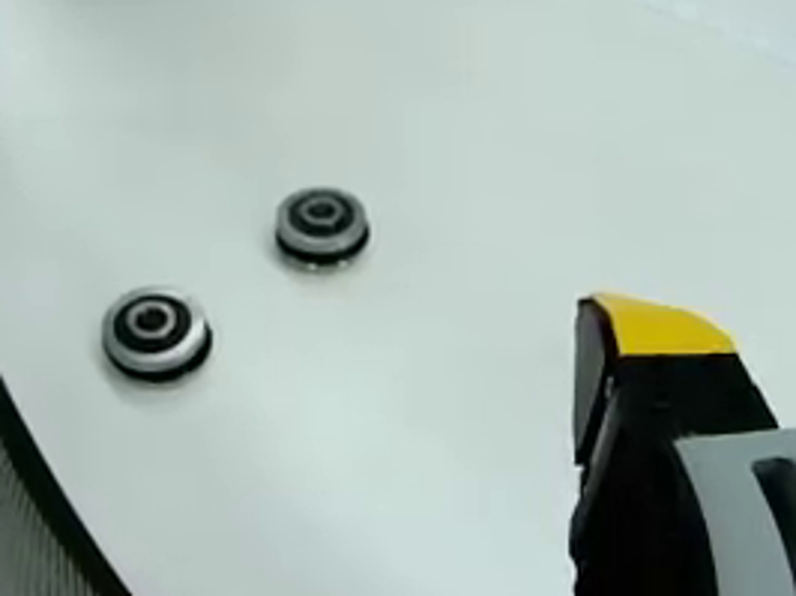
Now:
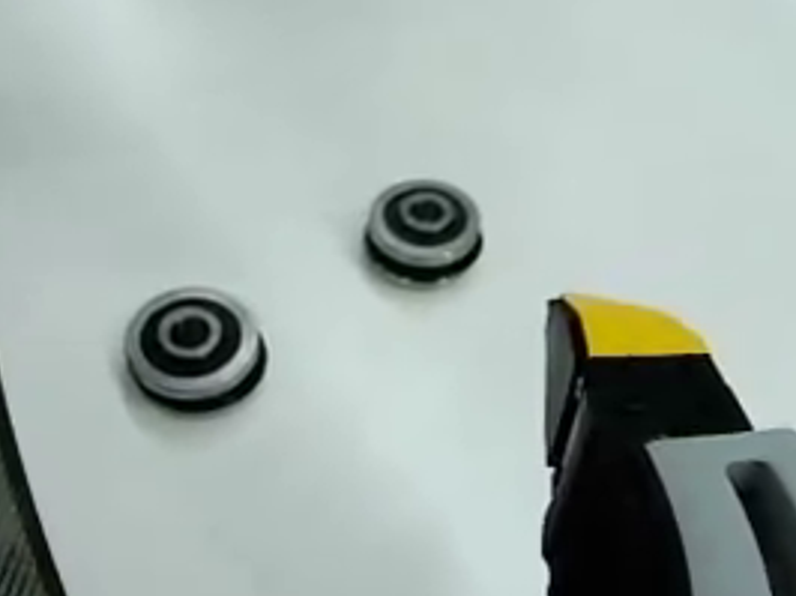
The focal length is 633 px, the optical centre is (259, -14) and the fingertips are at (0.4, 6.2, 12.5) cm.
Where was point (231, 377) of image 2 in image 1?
[186, 351]
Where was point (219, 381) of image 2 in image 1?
[177, 355]
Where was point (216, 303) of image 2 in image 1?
[169, 297]
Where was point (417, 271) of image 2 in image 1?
[319, 257]
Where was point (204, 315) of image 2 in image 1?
[161, 306]
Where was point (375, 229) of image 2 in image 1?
[282, 227]
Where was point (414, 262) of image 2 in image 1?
[316, 250]
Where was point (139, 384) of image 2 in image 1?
[114, 362]
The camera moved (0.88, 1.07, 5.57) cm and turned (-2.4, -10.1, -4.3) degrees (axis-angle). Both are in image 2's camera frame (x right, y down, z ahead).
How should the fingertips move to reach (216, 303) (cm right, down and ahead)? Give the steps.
In image 1: (169, 297)
Lens distortion: large, but it has little effect on this depth
Without the rotation = (169, 297) rotated by (2.4, 10.1, 4.3) degrees = (260, 258)
Parallax in y = 258 − 303 = -45 px
Pixels from centre = 258 − (-14) = 272 px
Depth = (focal length × move down − pixels from centre × move ahead) / parallax = (633 × 1.07 − 272 × 5.57) / (-45) = (677.31 − 1515.04) / (-45) = -837.73 / (-45) = 18.6 cm
Right of the camera ≈ -1.4 cm
Down from the camera ≈ 10.2 cm
From the fingertips = (right, down, depth) − fingertips = (-1.4, 10.2, 18.6) − (0.4, 6.2, 12.5) = (-1.8, 4.0, 6.1) cm
Between the fingers? no
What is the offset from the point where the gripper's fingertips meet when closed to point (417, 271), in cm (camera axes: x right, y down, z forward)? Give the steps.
In image 1: (319, 257)
Lens distortion: too large to triangulate
Depth ≈ 20.1 cm
Right of the camera ≈ 5.5 cm
Down from the camera ≈ 10.0 cm
From the fingertips = (right, down, depth) − fingertips = (5.5, 10.0, 20.1) − (0.4, 6.2, 12.5) = (5.1, 3.8, 7.6) cm
Between the fingers? no
